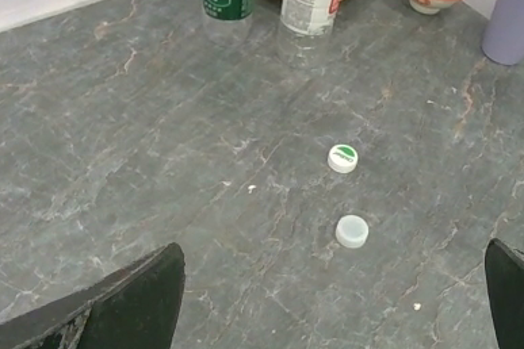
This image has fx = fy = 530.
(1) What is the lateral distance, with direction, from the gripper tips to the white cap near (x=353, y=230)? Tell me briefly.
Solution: Just about 0.015 m to the right.
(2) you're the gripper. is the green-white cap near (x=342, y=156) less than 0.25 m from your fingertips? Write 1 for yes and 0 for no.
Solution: 0
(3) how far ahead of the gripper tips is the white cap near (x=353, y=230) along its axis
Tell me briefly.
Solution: Approx. 0.225 m.
